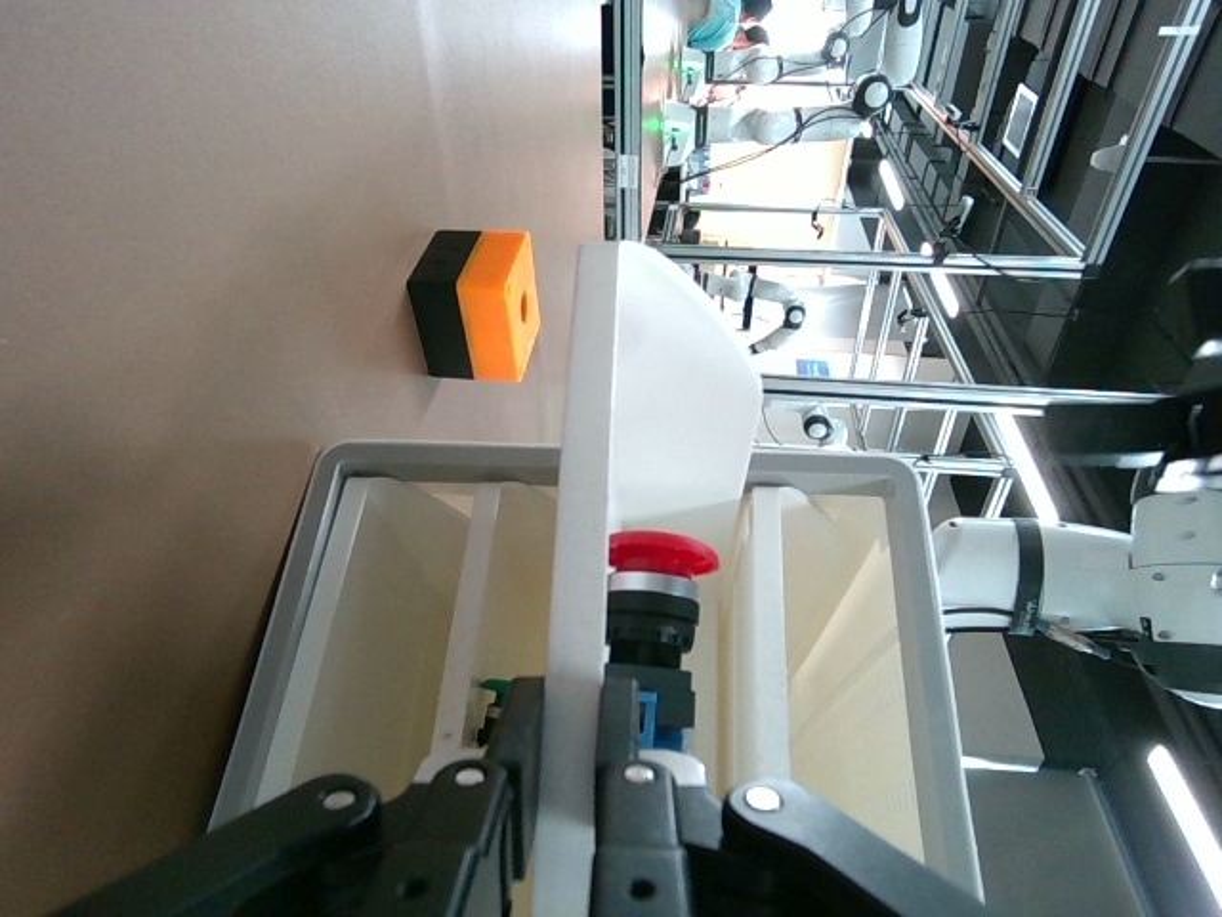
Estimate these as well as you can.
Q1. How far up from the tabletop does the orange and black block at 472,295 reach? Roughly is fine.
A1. 6 centimetres

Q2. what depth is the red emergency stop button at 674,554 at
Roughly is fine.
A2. 22 centimetres

